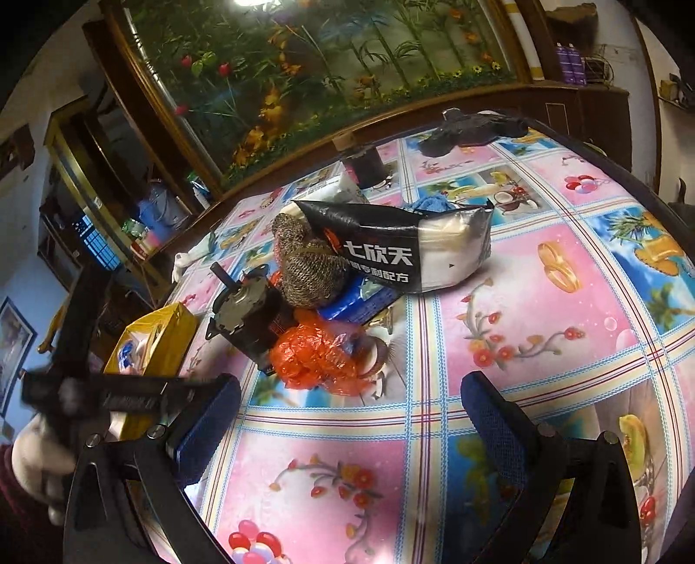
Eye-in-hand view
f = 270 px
> The point at (201, 110) — depth? [cm] Roughly is fine.
104
> distance from camera to the point at (329, 162)? [cm] Roughly is fine.
61
> Does the point at (292, 121) fall at a range of less than 70 cm from the camera?
No
> What's the as-the-crow-flies distance from the point at (361, 441) to the point at (292, 121)? [cm] Roughly is fine.
140
> Depth of the point at (574, 305) from the viewer? [cm] Roughly is fine.
12
> So which is further, the point at (415, 294) or the point at (361, 441)?
point at (415, 294)
